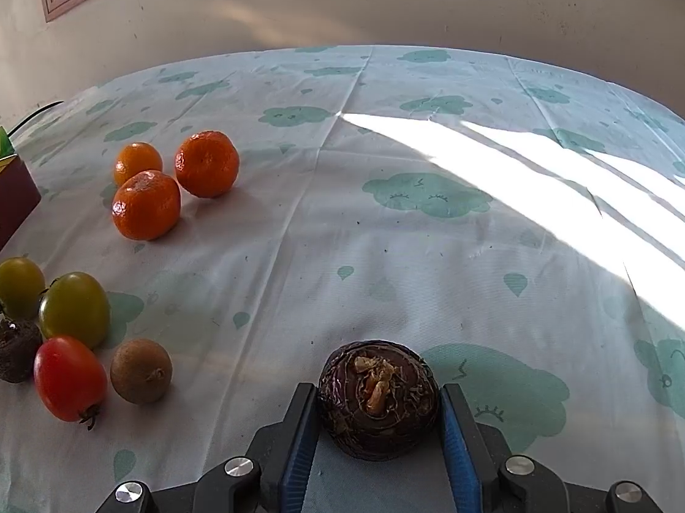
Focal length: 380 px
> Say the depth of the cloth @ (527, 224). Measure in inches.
roughly 7.5 in
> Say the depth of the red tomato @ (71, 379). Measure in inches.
roughly 4.0 in
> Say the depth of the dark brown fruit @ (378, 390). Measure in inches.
roughly 4.1 in
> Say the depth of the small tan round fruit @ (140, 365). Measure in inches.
roughly 4.4 in
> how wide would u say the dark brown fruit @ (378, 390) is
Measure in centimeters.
roughly 3.6 cm
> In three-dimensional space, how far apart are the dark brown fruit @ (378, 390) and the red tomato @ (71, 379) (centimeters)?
roughly 11.3 cm
